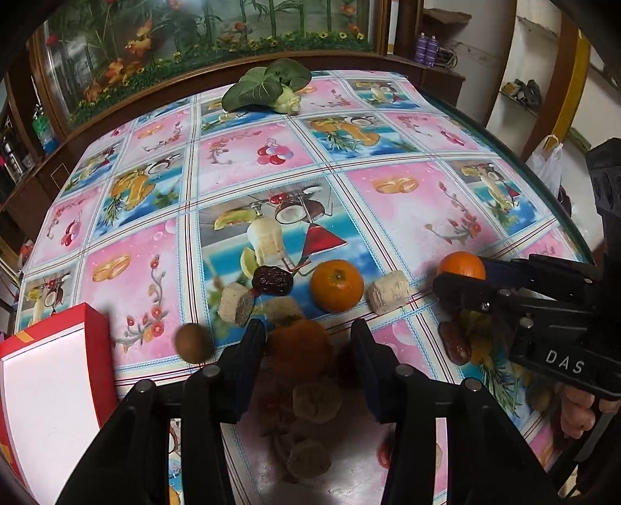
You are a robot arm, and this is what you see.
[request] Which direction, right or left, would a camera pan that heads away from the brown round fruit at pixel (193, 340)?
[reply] Right.
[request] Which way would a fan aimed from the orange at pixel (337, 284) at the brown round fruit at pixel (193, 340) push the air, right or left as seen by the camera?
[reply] Left.
